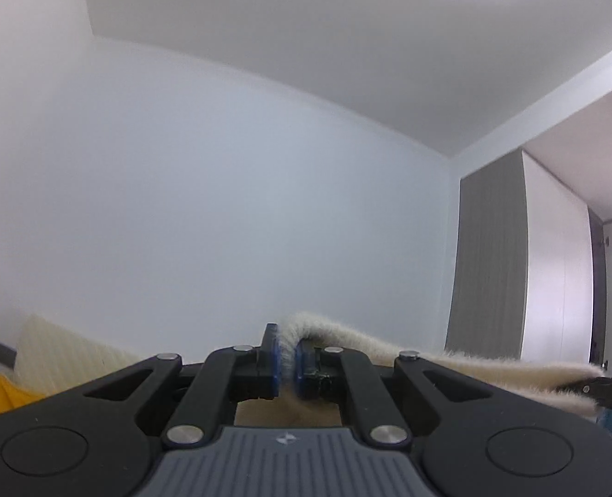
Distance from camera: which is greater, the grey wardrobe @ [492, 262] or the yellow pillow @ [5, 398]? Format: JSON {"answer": "grey wardrobe"}
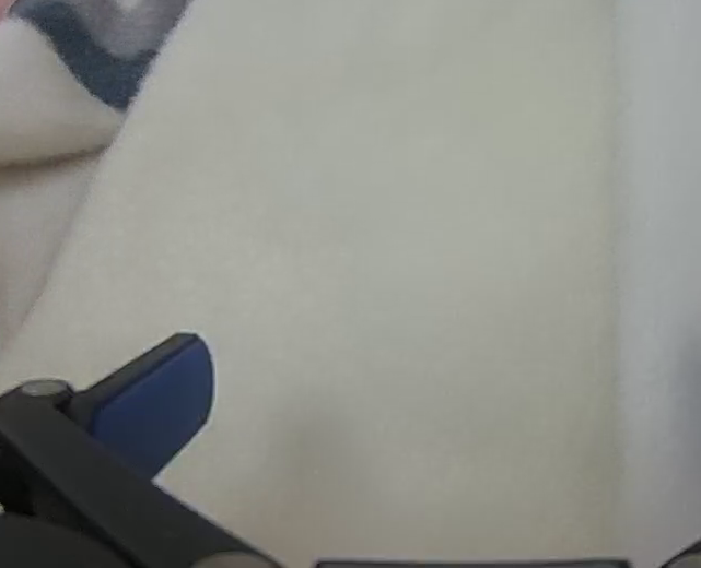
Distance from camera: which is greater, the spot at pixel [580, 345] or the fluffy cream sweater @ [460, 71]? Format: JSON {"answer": "fluffy cream sweater @ [460, 71]"}
